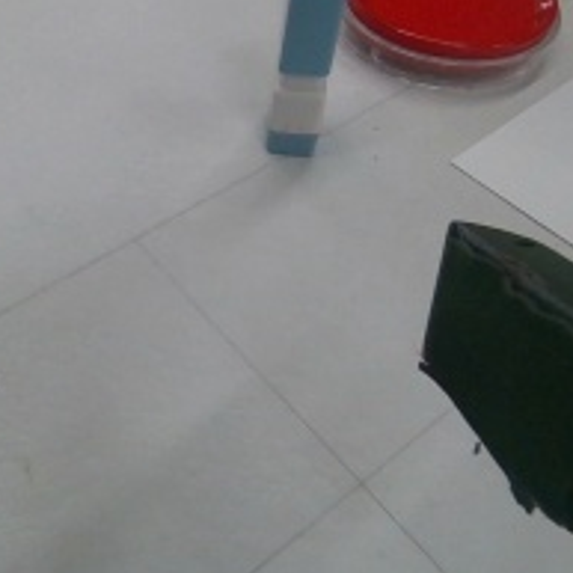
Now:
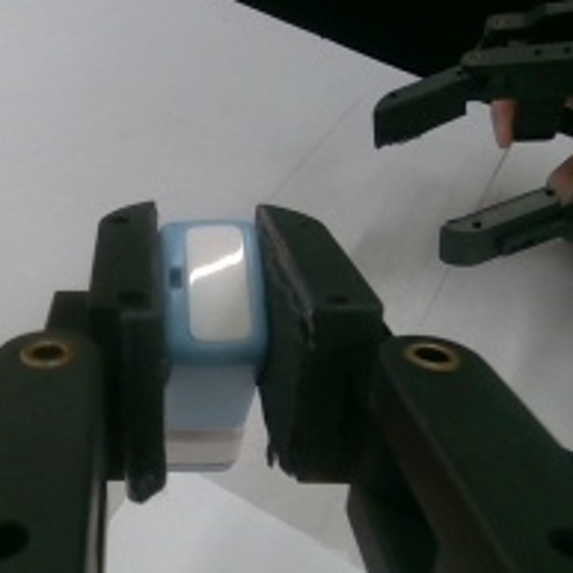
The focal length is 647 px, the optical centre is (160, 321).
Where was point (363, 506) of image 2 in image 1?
on the gripper
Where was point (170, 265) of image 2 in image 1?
moved
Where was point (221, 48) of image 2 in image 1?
out of view
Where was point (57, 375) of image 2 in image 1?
on the gripper
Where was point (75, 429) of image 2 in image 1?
on the gripper
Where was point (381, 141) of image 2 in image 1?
out of view
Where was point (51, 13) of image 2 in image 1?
out of view
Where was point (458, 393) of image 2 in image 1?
on the gripper
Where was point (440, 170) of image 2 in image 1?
out of view
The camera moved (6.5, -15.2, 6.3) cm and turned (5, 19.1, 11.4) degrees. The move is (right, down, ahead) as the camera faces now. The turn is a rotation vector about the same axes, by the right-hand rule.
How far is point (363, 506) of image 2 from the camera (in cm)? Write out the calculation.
Match in image 1: it moves with the camera, so can't triangulate
Estimated depth: about 8.5 cm
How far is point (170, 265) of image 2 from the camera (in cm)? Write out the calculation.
Match in image 1: it moved, so can't triangulate
Estimated depth: about 10.7 cm
